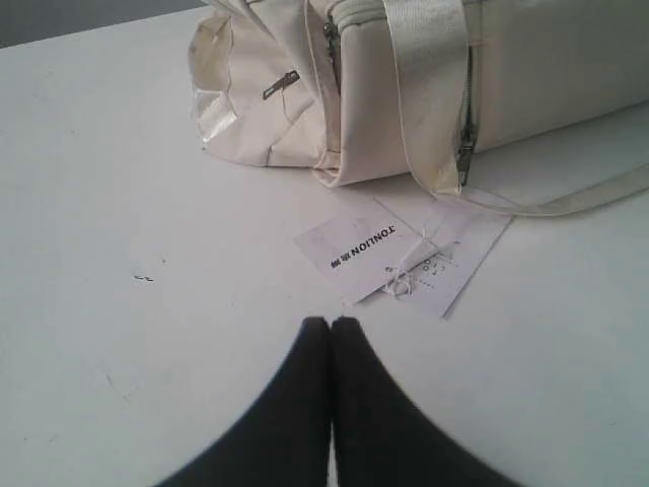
deeper object, the point at x=491, y=444 vs the point at x=153, y=257	the point at x=153, y=257
the point at x=315, y=249 depth from viewpoint	32.1 cm
closer to viewer the point at x=328, y=343 vs the point at x=552, y=413	the point at x=328, y=343
